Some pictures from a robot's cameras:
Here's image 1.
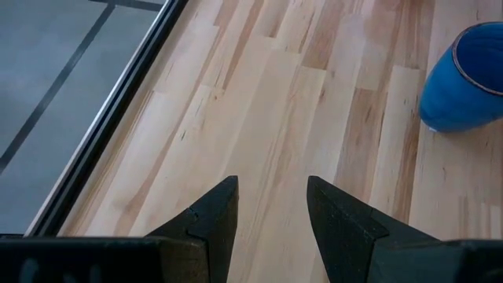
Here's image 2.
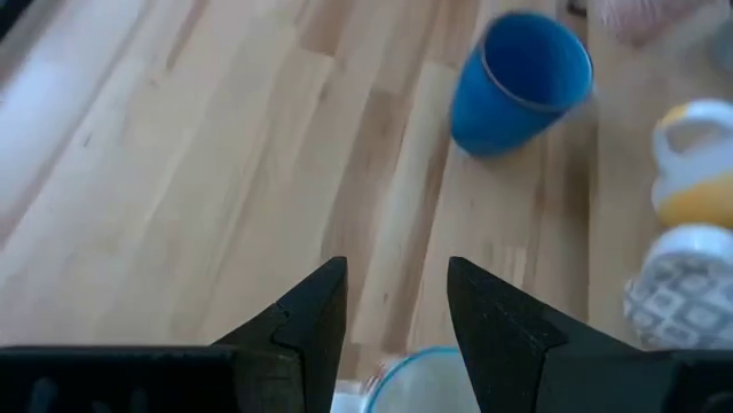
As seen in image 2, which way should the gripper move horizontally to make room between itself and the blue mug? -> left
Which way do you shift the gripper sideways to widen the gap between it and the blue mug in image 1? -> left
